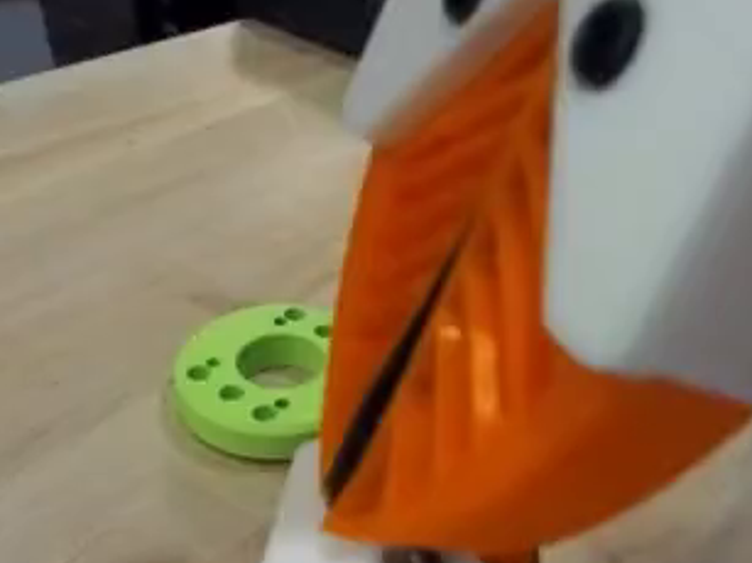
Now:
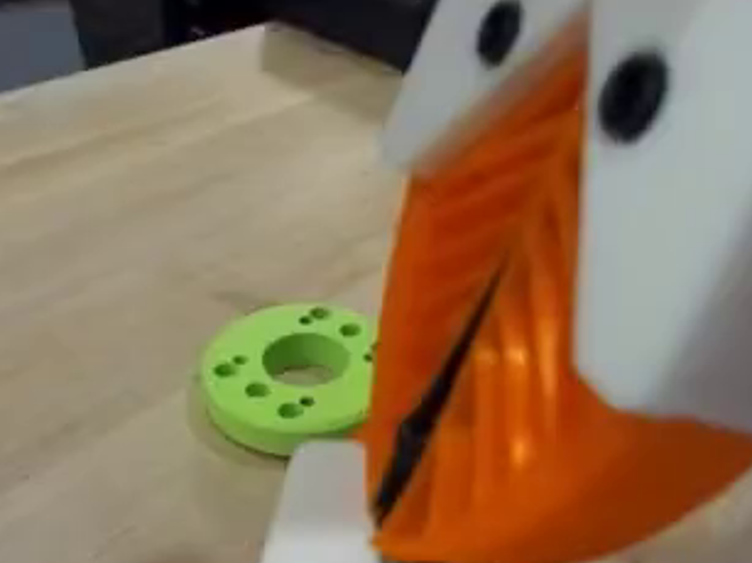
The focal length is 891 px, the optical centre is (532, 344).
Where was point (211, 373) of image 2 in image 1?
[184, 376]
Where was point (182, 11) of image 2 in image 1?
[154, 8]
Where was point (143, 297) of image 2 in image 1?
[114, 300]
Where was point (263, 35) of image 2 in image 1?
[236, 33]
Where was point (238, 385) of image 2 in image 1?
[212, 388]
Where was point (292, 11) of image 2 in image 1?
[265, 8]
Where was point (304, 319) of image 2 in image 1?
[279, 320]
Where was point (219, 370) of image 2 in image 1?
[192, 373]
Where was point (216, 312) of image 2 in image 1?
[189, 314]
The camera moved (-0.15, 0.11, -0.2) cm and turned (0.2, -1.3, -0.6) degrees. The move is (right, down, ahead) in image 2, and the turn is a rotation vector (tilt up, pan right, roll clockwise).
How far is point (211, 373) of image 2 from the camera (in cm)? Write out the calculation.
Same point in image 1: (184, 376)
Lens distortion: small
Without the rotation = (184, 376) rotated by (-0.2, 1.3, 0.6) degrees = (207, 375)
Shift in x = 207 - 211 = -4 px, too small to triangulate
Estimated depth ≈ 38.4 cm
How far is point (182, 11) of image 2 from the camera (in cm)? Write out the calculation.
Same point in image 1: (154, 8)
Lens distortion: small
Without the rotation = (154, 8) rotated by (-0.2, 1.3, 0.6) degrees = (182, 11)
Shift in x = 182 - 182 = 0 px, too small to triangulate
Estimated depth ≈ 284.3 cm
